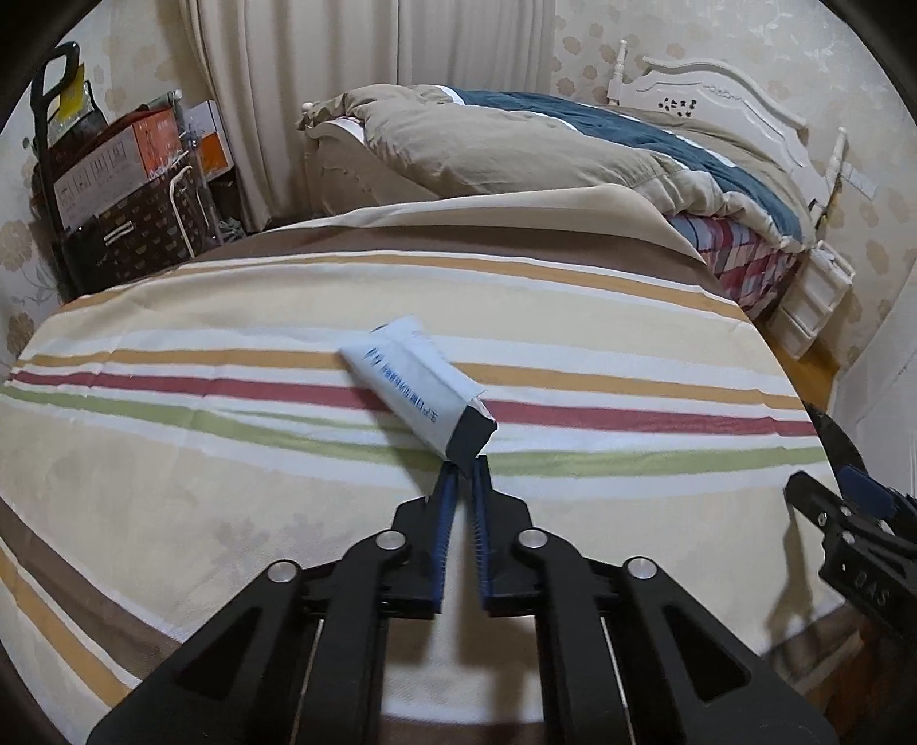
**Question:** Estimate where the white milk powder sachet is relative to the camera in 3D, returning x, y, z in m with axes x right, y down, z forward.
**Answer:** (-0.026, -0.010, 0.142)

